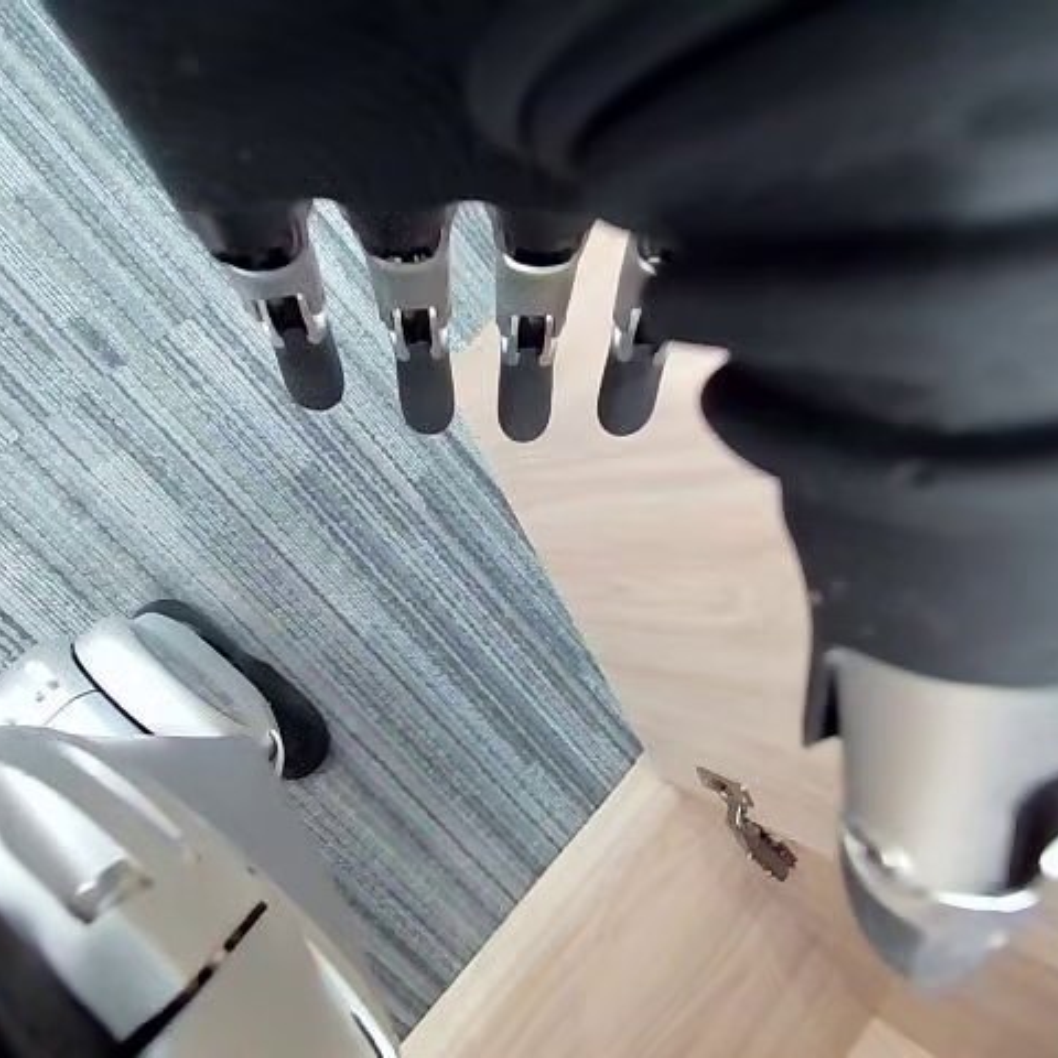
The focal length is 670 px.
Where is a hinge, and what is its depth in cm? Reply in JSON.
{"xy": [746, 821], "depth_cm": 54.1}
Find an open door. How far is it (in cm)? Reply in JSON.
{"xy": [746, 662], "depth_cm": 41.5}
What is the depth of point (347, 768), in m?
0.60
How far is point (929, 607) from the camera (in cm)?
5.4
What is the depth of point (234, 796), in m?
0.22
